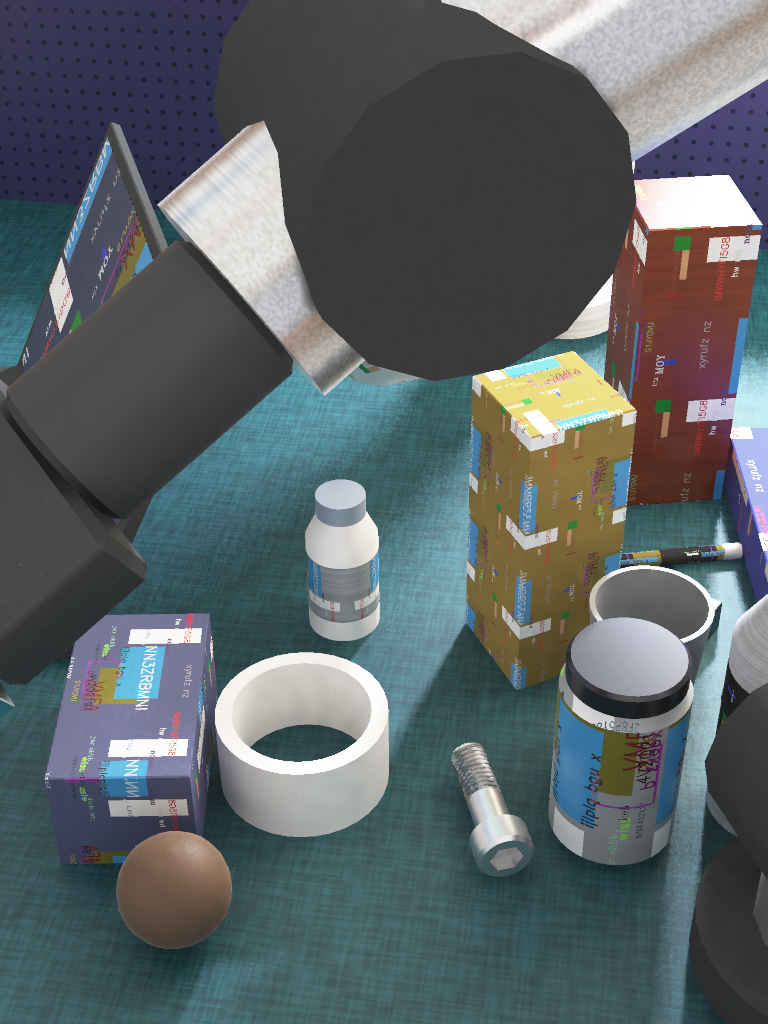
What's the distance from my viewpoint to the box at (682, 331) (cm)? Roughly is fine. 98
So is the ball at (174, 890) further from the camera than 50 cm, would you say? yes
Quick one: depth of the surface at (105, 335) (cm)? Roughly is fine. 45
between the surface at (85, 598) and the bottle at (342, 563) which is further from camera bottle at (342, 563)
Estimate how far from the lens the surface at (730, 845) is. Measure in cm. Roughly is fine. 77
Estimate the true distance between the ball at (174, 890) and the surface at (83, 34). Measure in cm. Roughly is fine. 87
